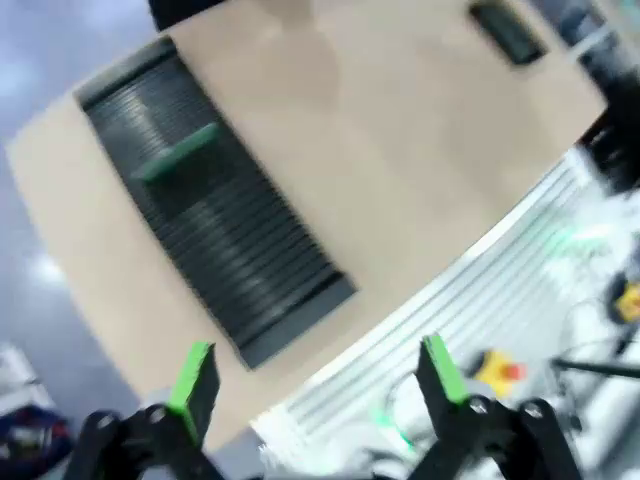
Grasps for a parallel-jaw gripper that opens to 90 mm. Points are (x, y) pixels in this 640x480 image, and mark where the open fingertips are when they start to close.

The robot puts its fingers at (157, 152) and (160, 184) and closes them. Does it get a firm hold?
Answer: Yes

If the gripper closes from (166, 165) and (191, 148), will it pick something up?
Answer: No

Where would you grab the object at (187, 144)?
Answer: [[174, 145], [184, 169]]

